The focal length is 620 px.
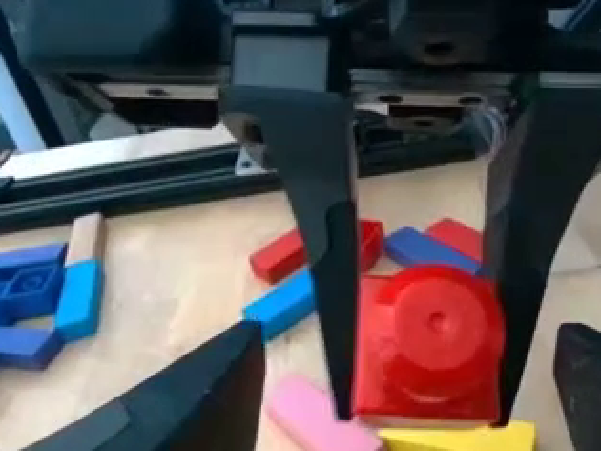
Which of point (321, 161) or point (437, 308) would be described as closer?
point (437, 308)

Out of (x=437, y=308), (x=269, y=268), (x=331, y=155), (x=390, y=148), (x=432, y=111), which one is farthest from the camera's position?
(x=390, y=148)

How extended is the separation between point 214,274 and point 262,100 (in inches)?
13.47

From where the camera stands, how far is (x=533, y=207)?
0.131 metres

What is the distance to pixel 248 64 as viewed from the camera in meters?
0.134

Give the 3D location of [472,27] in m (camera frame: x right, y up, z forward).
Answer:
(0.035, 0.040, 0.125)

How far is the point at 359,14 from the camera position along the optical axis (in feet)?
0.450

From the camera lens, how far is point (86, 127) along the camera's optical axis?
7.585 feet

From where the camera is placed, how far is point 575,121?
0.401ft

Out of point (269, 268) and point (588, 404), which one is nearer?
point (588, 404)

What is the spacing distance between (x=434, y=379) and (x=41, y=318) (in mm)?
413

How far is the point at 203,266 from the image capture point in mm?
473

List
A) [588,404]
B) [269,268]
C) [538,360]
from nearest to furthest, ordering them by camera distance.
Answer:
1. [588,404]
2. [538,360]
3. [269,268]

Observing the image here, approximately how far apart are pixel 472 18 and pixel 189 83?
67mm

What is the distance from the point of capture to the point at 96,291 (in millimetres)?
460

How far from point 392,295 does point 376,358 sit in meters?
0.012

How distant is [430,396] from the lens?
113mm

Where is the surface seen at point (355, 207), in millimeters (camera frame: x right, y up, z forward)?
(13, 4, 137)

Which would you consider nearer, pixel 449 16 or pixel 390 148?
pixel 449 16

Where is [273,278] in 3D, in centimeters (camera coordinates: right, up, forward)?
(-1.8, -3.7, 43.3)

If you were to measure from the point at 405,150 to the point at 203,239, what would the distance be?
18.6 cm

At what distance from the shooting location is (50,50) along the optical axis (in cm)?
13.0

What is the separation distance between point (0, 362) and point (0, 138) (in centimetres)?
301.4
